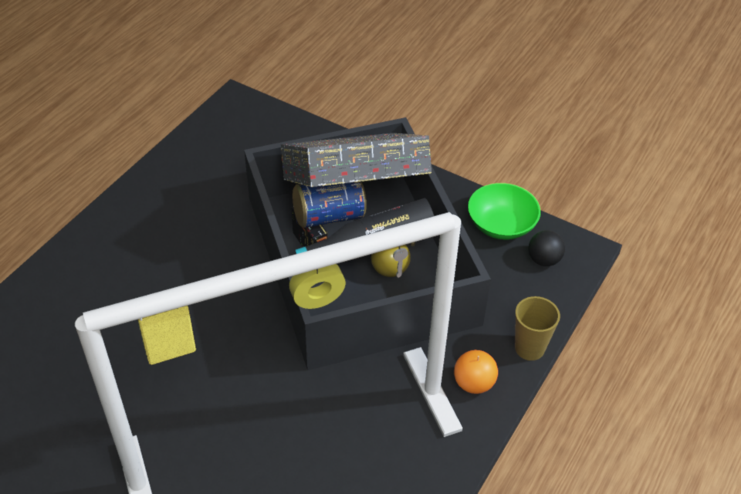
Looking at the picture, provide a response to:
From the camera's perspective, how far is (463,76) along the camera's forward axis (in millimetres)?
3473

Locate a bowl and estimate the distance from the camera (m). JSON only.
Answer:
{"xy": [504, 211], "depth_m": 1.811}

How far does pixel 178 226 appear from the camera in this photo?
177.7 centimetres

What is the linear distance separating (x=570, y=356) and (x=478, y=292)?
3.927 feet

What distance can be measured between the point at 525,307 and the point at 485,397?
0.512ft

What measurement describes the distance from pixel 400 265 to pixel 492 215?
1.829 ft

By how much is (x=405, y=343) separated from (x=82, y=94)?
2.154 meters

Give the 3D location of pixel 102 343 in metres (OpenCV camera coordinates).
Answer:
(-0.316, 0.114, 1.172)

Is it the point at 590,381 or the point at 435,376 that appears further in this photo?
the point at 590,381

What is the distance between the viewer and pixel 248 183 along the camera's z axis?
5.878 ft

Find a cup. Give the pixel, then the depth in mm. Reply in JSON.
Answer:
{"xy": [536, 319], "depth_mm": 1595}

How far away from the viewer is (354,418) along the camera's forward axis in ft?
4.982

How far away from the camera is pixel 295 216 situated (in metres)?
1.717

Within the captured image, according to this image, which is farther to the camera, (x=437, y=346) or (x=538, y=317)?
(x=538, y=317)

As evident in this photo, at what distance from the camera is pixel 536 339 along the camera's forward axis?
1541 millimetres

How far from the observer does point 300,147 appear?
62.71 inches

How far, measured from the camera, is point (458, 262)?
1652 mm

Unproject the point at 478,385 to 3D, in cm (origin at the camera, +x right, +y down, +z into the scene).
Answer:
(16.4, 21.1, 151.4)
